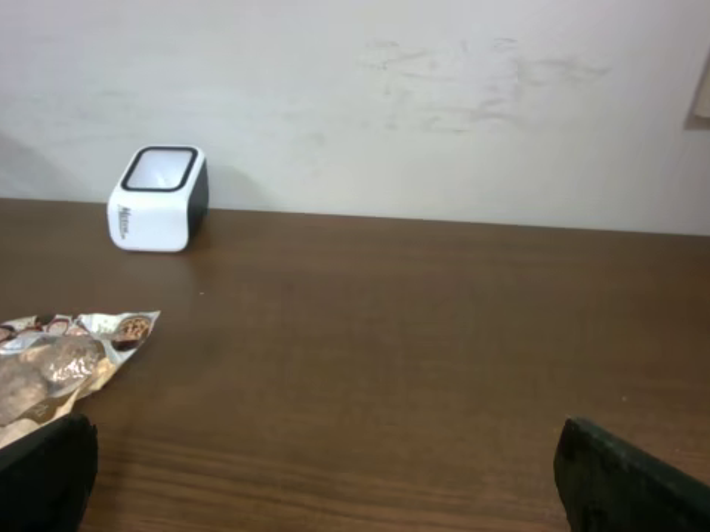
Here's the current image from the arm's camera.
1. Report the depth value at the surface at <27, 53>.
Somewhere near 22.3 inches.
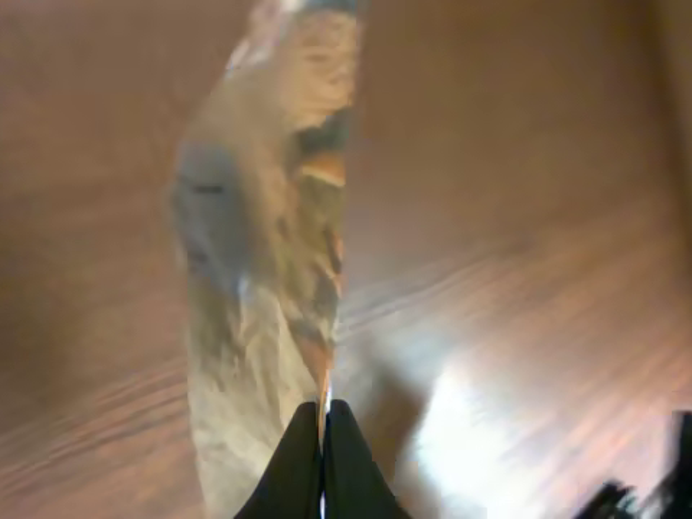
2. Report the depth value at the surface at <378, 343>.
Somewhere near 15.9 inches.
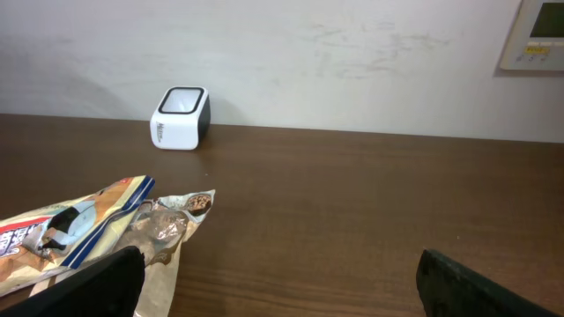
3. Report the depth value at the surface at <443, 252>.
Somewhere near 12.6 inches.
